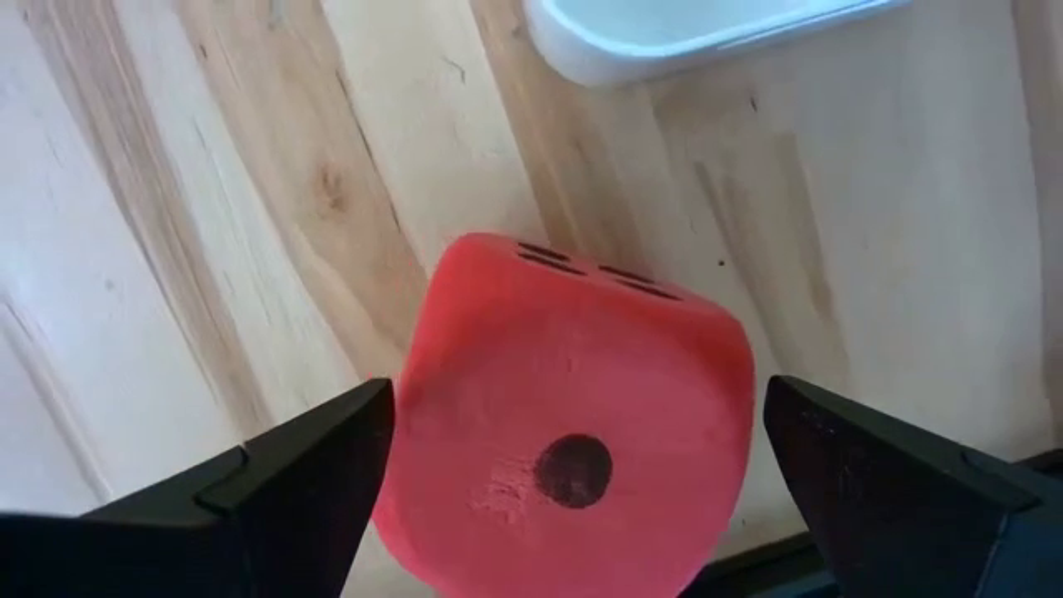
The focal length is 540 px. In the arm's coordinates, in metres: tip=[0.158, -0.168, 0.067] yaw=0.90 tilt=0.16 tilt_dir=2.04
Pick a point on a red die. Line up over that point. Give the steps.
Red die: pixel (573, 429)
Going straight down, the gripper lands at: (586, 397)
Offset right in the image ≈ -0.003 m
Offset up in the image ≈ -0.006 m
Image right, in the arm's axes = (cos(yaw), sin(yaw)) = (cos(0.90), sin(0.90)) = (0.622, 0.783)
Image up, in the arm's axes = (-sin(yaw), cos(yaw)) = (-0.783, 0.622)
Move = offset right × image right + offset up × image up = -0.003 × (0.622, 0.783) + (-0.006) × (-0.783, 0.622) = (0.003, -0.006) m
Goal = tip + move = (0.158, -0.168) + (0.003, -0.006) = (0.161, -0.174) m
Length of the move = √(0.003² + (-0.006)²) = 0.007 m
Lined up to begin with (within 0.02 m)? 0.007 < 0.02, so yes
